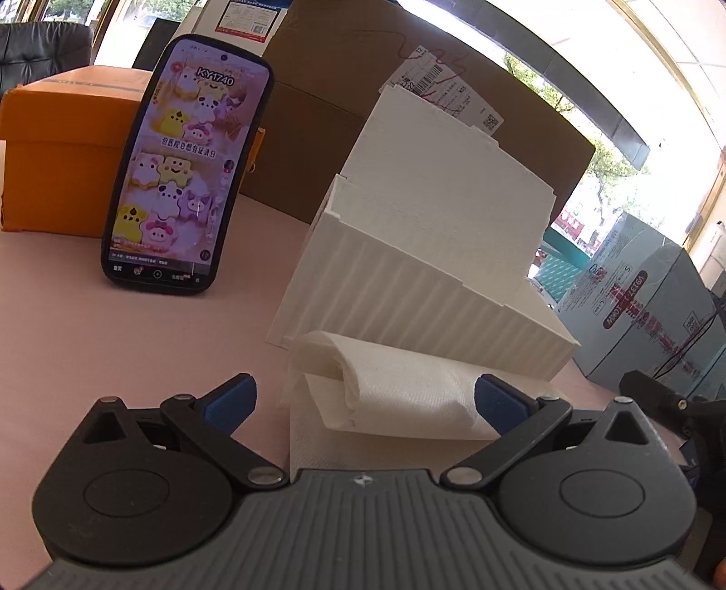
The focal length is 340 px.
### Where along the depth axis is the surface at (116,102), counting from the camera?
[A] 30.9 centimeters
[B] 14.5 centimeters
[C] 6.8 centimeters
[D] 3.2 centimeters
B

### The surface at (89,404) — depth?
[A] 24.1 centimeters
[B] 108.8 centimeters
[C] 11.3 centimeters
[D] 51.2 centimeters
C

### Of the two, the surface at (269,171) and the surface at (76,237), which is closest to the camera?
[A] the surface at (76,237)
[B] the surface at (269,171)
A

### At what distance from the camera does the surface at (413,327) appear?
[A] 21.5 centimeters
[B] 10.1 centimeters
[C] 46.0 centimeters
A

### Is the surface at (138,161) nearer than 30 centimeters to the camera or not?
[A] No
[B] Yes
B

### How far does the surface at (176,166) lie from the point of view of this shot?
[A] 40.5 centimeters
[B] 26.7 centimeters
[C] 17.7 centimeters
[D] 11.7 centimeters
C

